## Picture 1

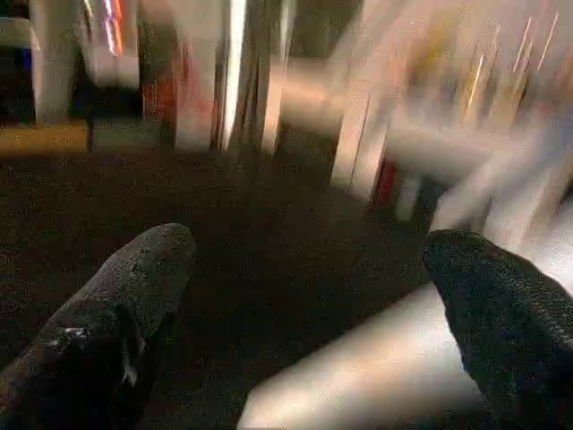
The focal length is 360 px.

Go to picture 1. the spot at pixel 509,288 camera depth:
0.072 metres.
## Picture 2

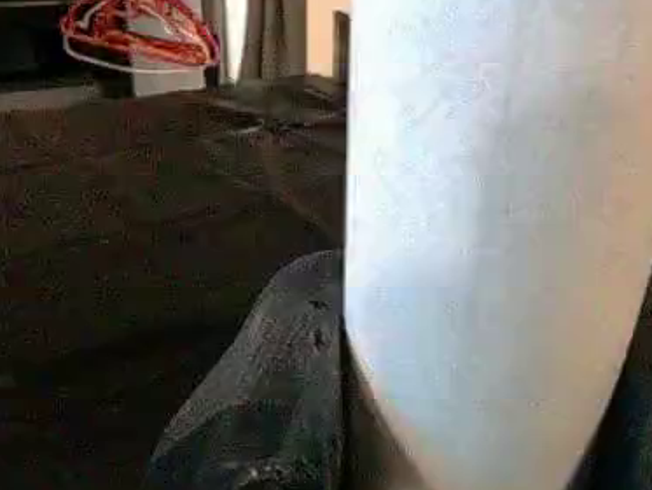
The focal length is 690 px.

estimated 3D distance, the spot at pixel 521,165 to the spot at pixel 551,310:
0.016 metres.
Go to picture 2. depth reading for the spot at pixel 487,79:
0.060 metres.
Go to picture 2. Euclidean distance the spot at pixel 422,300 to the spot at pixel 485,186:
0.014 metres.
